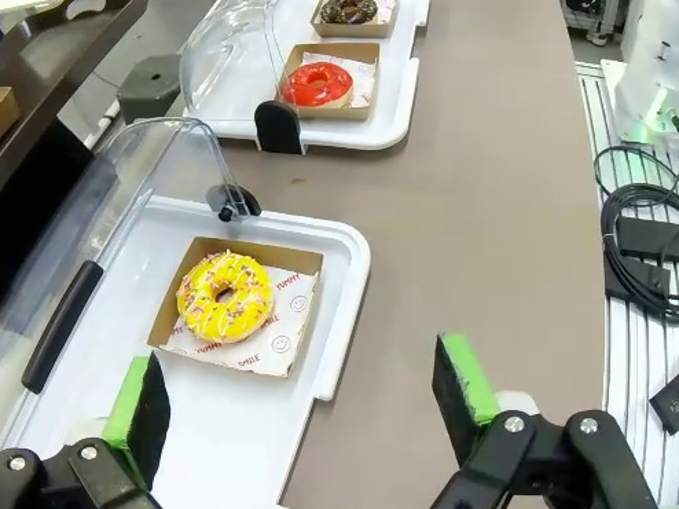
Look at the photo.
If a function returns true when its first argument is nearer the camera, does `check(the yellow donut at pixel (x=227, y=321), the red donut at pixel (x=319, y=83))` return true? Yes
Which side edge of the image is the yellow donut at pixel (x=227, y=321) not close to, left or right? Right
